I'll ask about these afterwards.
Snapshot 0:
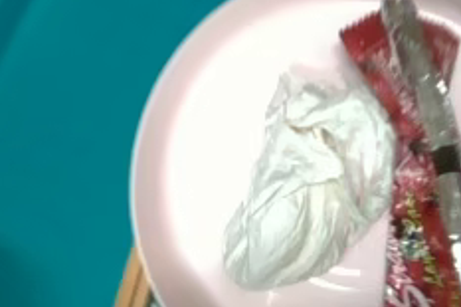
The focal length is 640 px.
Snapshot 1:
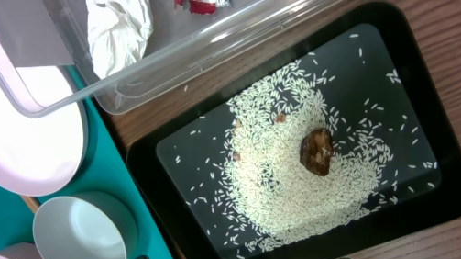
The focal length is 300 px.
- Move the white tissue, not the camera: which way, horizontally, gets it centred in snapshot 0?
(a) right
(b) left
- (b) left
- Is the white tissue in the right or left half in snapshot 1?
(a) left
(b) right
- (a) left
